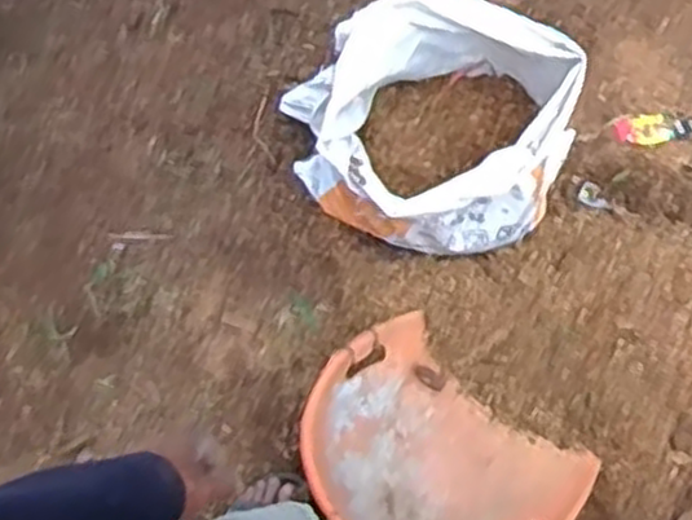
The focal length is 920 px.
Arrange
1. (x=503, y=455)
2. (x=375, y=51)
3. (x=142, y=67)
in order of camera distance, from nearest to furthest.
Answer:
(x=375, y=51) < (x=503, y=455) < (x=142, y=67)

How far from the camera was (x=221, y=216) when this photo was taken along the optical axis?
59.45 inches

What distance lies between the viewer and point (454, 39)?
49.68 inches

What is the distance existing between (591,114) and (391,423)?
0.621 meters

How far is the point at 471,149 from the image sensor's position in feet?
4.498

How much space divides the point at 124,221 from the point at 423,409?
586mm

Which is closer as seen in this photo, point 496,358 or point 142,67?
point 496,358

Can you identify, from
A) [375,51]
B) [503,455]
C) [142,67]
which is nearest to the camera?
[375,51]

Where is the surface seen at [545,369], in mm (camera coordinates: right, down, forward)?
(297, 163, 1351)

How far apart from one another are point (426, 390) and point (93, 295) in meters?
0.551

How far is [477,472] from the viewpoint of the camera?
1.342 m

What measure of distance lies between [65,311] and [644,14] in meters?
1.104

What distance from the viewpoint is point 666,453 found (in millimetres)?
1326

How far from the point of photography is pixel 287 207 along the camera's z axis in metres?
1.512

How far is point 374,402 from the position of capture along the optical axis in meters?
1.382

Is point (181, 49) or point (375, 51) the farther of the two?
point (181, 49)

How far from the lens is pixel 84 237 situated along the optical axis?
154.0 cm

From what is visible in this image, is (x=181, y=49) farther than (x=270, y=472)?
Yes

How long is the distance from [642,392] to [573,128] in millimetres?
453

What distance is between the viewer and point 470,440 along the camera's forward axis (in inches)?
53.82

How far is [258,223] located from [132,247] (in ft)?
0.684

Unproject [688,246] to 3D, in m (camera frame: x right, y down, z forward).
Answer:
(0.530, -0.021, 1.393)

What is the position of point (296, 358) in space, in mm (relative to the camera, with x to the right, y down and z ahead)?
(-76, 155, 1432)
